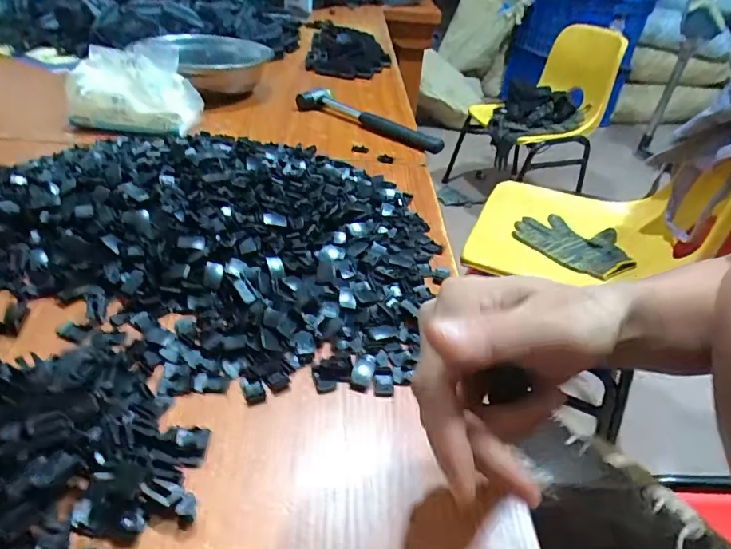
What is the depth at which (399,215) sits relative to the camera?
451mm

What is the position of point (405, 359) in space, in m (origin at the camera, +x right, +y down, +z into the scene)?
(0.026, 0.056, 0.312)

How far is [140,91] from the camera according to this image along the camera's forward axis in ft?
1.820

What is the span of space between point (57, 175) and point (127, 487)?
30.7cm

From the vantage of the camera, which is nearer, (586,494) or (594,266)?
(586,494)

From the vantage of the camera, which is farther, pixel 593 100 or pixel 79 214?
pixel 593 100

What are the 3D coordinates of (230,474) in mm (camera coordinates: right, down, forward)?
(-69, 103, 245)

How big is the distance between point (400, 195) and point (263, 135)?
25.6 centimetres

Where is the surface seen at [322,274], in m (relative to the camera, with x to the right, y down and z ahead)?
(-0.033, 0.000, 0.363)

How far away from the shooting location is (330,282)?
35.7cm

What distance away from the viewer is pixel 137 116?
554mm

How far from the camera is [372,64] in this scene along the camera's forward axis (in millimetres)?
866

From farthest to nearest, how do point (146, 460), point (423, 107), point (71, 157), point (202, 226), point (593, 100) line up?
point (423, 107)
point (593, 100)
point (71, 157)
point (202, 226)
point (146, 460)

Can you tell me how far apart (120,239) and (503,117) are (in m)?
1.576

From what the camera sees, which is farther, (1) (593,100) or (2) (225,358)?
(1) (593,100)

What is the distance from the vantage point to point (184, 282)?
340 millimetres

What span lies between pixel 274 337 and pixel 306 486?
101mm

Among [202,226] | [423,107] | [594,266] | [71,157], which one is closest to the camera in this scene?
[202,226]

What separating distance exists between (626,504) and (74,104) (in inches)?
26.48

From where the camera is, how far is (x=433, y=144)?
1.943ft

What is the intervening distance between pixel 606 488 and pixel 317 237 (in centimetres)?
28.1

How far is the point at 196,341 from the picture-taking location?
0.312 m

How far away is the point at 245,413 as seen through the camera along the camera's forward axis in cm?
27.4
